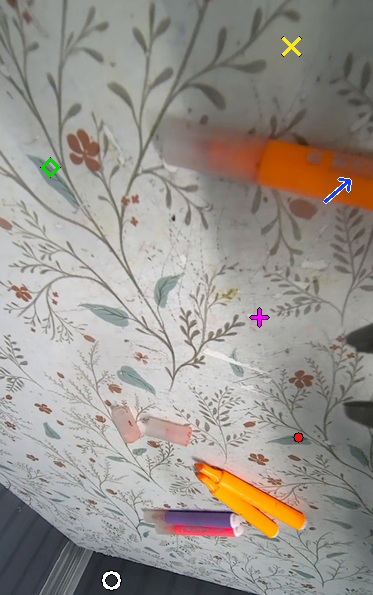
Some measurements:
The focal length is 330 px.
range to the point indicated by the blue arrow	131 mm
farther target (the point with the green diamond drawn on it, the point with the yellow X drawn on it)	The point with the green diamond drawn on it
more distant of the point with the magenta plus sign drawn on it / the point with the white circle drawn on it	The point with the white circle drawn on it
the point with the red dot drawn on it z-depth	231 mm
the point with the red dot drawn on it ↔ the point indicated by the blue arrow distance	177 mm
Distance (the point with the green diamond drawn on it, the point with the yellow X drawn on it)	105 mm
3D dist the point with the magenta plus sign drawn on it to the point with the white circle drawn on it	755 mm
